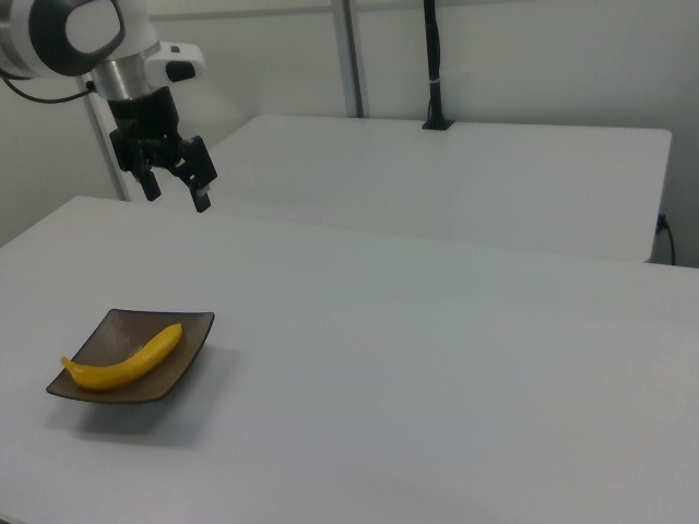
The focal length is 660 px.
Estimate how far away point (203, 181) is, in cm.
83.1
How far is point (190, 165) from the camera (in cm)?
82.1
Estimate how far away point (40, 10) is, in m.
0.631
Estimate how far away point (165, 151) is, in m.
0.831
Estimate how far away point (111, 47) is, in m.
0.705
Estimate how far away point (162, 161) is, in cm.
83.6
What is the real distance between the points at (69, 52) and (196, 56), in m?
0.162
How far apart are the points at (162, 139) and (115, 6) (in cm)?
17.1
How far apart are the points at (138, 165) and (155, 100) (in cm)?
11.5
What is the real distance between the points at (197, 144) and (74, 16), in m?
0.211
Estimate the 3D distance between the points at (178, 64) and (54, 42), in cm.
15.6
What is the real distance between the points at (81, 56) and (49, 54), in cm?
3.0
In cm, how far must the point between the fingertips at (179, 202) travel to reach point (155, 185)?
4.7
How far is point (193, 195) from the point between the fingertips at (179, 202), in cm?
5.5
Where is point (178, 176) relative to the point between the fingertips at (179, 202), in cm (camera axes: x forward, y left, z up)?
-6.3, -1.5, 2.8
